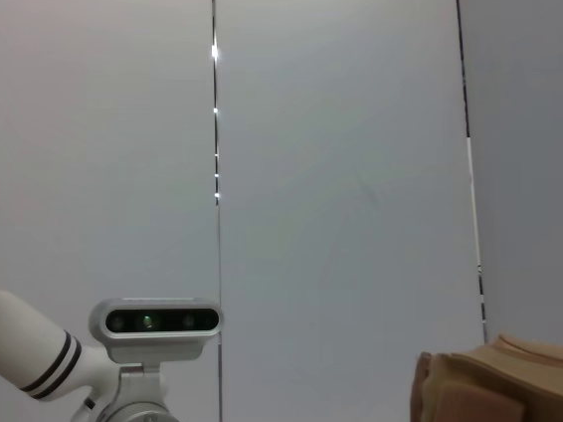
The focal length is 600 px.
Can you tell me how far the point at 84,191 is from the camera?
0.869m

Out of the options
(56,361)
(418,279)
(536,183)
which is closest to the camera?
(56,361)

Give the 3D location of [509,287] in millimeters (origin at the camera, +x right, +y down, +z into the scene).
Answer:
(325, 108, 862)

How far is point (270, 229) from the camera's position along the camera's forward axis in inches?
35.80

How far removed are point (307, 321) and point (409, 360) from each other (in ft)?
0.543

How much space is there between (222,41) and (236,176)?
0.212 metres

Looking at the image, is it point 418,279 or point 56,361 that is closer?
point 56,361

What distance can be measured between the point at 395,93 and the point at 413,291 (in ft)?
1.034

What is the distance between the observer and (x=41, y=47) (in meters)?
0.885

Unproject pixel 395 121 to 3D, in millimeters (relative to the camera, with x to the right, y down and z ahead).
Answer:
(181, -142, 959)

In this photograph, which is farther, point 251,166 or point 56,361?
point 251,166

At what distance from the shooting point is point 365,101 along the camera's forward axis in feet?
3.142

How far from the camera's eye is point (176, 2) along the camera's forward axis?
3.044 feet

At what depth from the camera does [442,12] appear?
99.7 cm

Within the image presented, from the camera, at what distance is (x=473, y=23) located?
961 mm

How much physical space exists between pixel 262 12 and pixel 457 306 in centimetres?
54.9

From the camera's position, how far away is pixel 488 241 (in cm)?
91.4

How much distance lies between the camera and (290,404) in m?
0.881

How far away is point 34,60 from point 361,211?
532mm

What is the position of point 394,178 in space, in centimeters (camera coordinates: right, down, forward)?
(17.8, -5.1, 94.6)

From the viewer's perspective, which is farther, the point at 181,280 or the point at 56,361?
the point at 181,280

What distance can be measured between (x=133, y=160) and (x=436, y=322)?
0.517 metres

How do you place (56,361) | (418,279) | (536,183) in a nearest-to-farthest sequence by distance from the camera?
1. (56,361)
2. (536,183)
3. (418,279)
